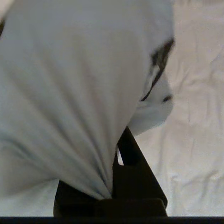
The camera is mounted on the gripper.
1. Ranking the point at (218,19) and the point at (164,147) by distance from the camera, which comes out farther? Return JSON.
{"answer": "point at (218,19)"}
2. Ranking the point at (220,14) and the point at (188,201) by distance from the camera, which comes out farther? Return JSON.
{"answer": "point at (220,14)"}
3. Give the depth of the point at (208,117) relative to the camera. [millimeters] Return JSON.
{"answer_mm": 575}
